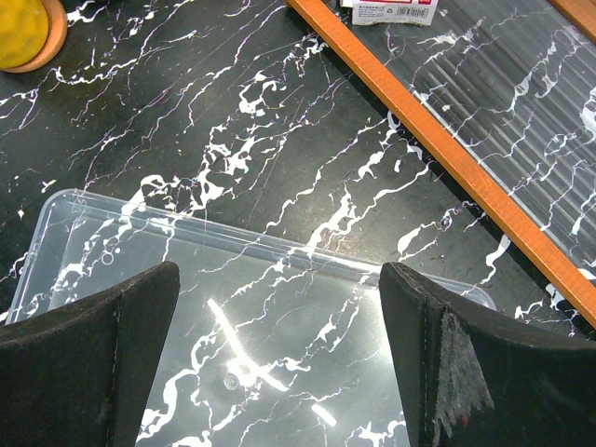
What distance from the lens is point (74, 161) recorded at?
33.0 cm

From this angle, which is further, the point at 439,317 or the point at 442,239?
the point at 442,239

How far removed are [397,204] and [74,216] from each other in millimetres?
280

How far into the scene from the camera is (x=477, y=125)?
0.314m

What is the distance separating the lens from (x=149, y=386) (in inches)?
4.67

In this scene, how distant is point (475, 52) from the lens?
322 mm

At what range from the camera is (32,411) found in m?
0.065

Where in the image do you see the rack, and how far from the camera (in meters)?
(447, 156), 0.287 meters

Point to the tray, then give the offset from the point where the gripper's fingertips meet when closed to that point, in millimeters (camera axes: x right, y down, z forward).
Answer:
(279, 307), offset (-8, 50, 155)

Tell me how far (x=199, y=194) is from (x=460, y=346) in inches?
10.79

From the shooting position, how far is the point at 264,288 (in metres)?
0.307

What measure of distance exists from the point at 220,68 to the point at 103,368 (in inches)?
11.98

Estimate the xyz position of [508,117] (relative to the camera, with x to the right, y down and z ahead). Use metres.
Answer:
(0.181, -0.094, 0.313)

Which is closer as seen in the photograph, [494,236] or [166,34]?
[494,236]

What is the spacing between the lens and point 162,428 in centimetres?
29.7

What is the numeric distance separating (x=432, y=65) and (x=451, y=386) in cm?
30.9

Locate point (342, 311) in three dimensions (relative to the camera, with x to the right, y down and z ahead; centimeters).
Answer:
(3.6, 6.9, 30.1)

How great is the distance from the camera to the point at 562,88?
1.029 ft

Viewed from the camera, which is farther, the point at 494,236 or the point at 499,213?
the point at 494,236
